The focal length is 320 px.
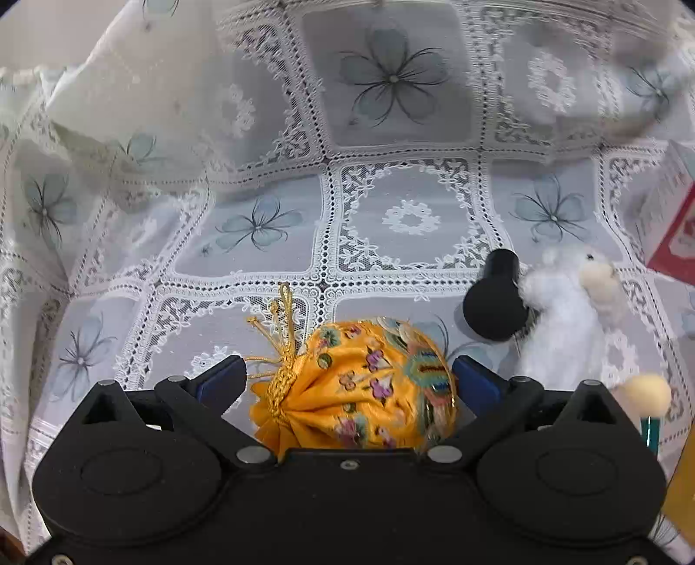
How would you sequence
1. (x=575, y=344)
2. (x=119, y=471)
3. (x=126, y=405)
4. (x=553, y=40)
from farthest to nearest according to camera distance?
1. (x=553, y=40)
2. (x=575, y=344)
3. (x=126, y=405)
4. (x=119, y=471)

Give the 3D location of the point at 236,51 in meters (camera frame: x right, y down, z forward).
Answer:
(-0.078, -0.158, 0.169)

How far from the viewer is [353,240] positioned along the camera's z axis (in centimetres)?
22.9

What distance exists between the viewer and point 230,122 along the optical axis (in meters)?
0.217

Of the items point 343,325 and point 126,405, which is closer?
point 126,405

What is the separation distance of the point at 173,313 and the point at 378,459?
18.8 centimetres

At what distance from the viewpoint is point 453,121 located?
20.5 cm

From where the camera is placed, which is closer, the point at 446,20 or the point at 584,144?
the point at 446,20

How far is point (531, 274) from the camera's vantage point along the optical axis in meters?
0.150

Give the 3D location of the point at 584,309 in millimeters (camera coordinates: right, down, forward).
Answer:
(115, 13, 128)

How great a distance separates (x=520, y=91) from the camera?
0.176m

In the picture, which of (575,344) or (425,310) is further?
(425,310)

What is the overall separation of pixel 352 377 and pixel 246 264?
13.5 centimetres

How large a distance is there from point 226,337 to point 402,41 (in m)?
0.220

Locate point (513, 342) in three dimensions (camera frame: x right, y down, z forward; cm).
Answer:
(9.4, 3.4, 16.8)

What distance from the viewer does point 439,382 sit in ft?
0.394

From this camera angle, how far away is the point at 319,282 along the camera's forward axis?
0.208 metres

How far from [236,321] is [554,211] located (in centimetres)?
26.4

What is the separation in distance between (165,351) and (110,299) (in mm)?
85

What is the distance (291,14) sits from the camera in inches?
5.97

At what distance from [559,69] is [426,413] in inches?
9.76

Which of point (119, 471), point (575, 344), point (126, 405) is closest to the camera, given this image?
point (119, 471)

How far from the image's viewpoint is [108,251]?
244 mm
